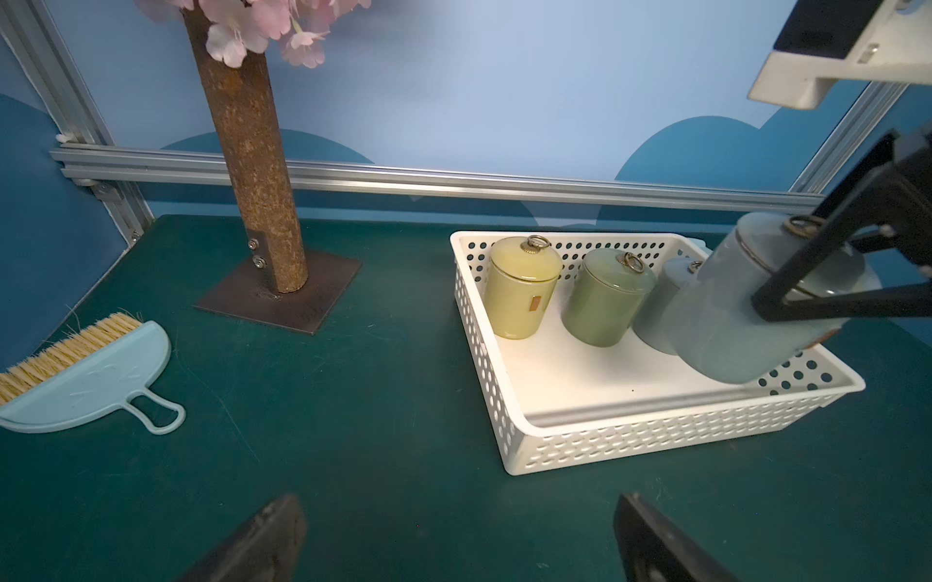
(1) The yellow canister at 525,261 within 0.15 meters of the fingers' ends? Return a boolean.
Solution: False
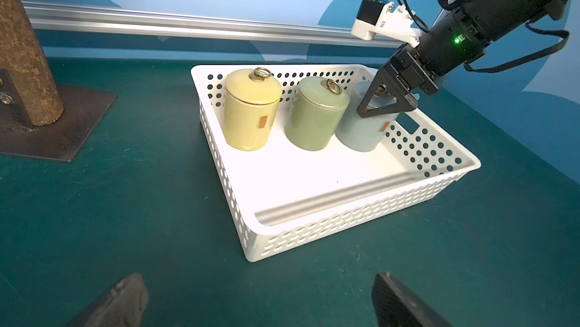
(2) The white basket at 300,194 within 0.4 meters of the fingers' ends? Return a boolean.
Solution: True
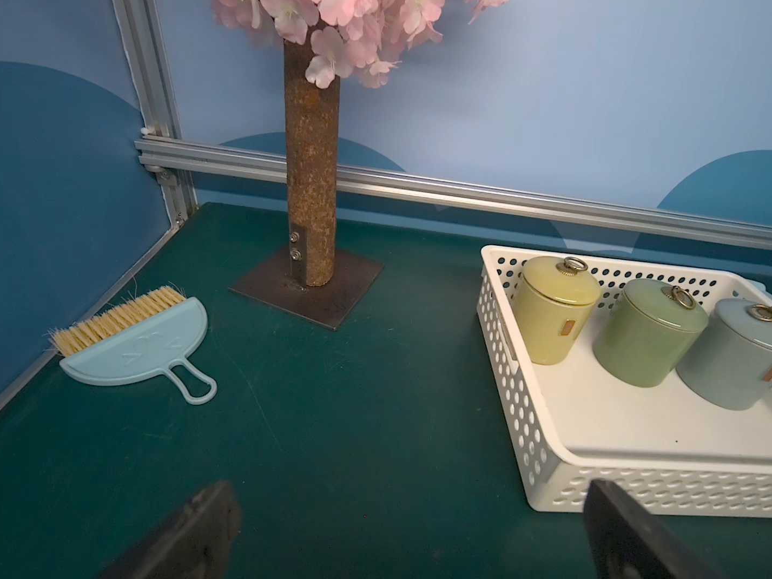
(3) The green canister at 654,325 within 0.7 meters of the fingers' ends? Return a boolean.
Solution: True
